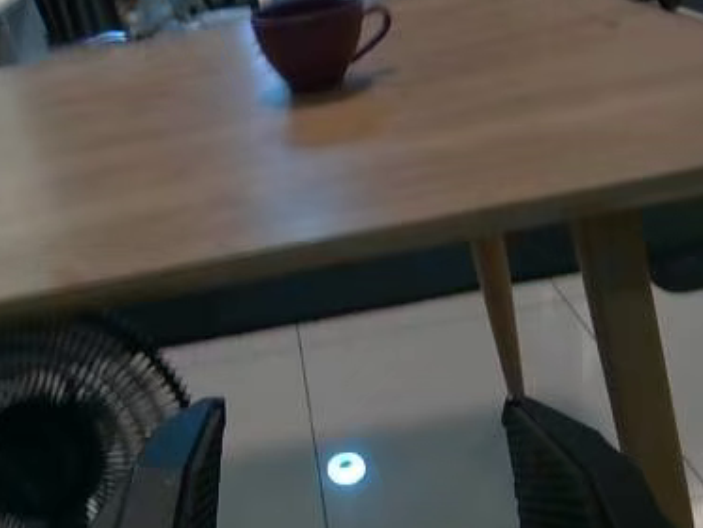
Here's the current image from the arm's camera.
Which is the far one, the spot at pixel (551, 195) or the spot at pixel (121, 187)?
Answer:
The spot at pixel (121, 187) is the farther one.
What is the direct line distance between the spot at pixel (181, 468) and the spot at pixel (541, 417)? (Unit: mm)
Answer:
They're about 49 mm apart.
What's the depth to the spot at pixel (511, 200)? (Unit: mm)
Answer:
382 mm, roughly.
closer to camera: the spot at pixel (541, 417) or the spot at pixel (181, 468)?
Answer:
the spot at pixel (181, 468)
please estimate depth for the spot at pixel (23, 80)
(Unit: mm)
Answer:
I'd say 853 mm.
quick q: the spot at pixel (551, 174) under 300 mm from the cam? (yes/no)
Answer:
No.
Can you measure the spot at pixel (511, 200) to the spot at pixel (23, 80)? (Unit: mm)
Answer:
That's roughly 672 mm.
